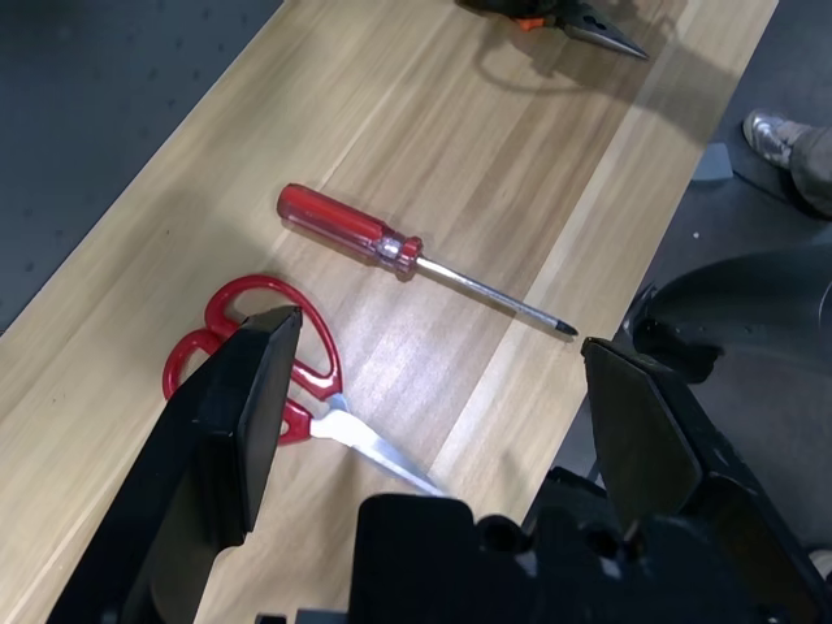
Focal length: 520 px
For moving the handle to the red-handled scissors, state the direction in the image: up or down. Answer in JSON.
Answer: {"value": "down"}
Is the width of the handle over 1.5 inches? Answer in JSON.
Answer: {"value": false}
